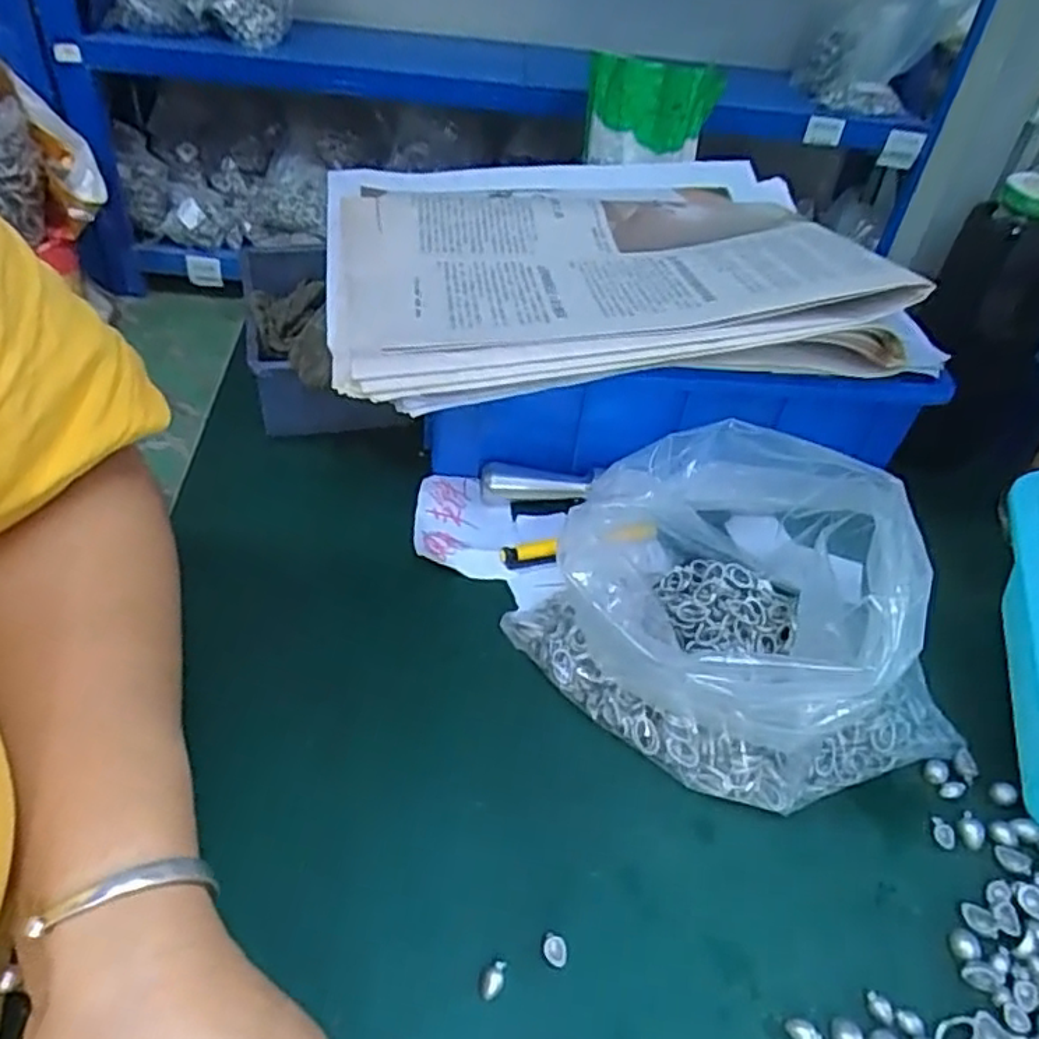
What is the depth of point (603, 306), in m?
0.416
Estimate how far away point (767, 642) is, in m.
0.288
